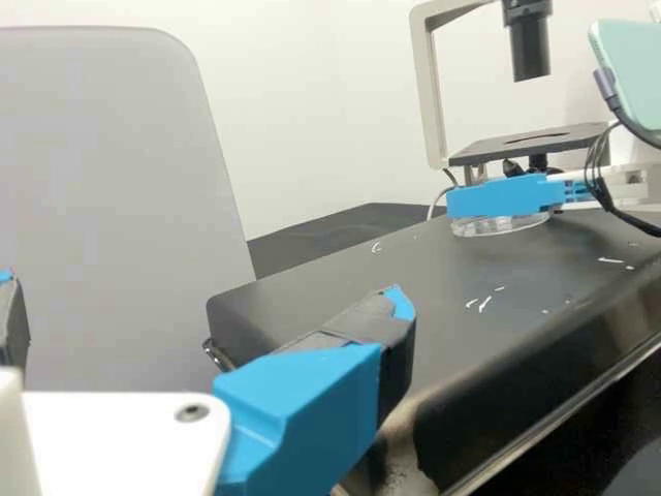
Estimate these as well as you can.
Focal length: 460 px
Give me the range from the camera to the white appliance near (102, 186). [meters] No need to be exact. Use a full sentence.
The estimated depth of the white appliance near (102, 186) from the camera is 0.40 meters.
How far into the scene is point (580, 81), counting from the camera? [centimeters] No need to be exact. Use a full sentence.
The estimated depth of point (580, 81) from the camera is 94 centimeters.
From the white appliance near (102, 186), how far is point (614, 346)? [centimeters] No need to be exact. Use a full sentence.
The distance separating the white appliance near (102, 186) and point (614, 346) is roughly 39 centimeters.
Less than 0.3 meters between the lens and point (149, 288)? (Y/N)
N
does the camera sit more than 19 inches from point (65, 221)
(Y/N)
N
